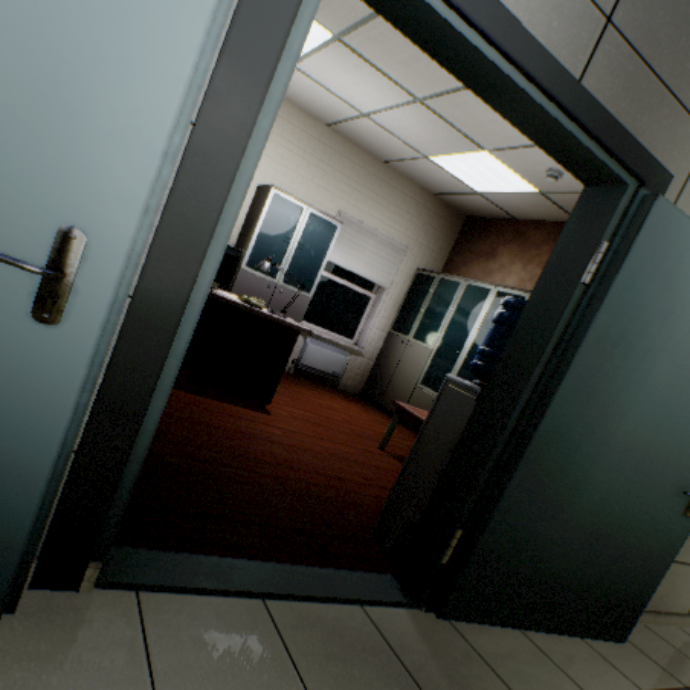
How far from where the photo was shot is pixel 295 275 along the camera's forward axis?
639cm

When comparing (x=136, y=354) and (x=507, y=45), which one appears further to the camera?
(x=507, y=45)

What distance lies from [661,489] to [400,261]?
5551mm

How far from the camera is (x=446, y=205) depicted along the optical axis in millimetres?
7953

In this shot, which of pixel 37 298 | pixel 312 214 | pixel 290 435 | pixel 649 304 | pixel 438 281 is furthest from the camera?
pixel 438 281

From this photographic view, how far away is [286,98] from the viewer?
6226 mm

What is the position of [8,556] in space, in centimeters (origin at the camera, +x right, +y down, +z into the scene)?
(-85, 54, 112)

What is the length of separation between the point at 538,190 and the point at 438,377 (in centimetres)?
252

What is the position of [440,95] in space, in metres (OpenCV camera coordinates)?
(0.84, -2.27, 4.77)

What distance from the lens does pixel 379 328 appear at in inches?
313

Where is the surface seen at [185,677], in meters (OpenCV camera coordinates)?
(-0.47, 0.97, 1.32)

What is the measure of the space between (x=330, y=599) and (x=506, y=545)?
33.9 inches

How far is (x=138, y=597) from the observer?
5.01 feet

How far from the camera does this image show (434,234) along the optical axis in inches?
314

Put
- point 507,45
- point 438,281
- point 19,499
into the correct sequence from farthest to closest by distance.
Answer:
point 438,281
point 507,45
point 19,499

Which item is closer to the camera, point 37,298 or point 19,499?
point 37,298

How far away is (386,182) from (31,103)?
674cm

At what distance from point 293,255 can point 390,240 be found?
71.8 inches

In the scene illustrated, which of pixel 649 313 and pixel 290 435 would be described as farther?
pixel 290 435

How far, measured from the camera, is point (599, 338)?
2.20 meters

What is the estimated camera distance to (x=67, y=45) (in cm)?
96

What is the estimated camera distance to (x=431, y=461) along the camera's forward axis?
8.91 feet

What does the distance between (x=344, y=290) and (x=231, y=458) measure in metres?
4.84
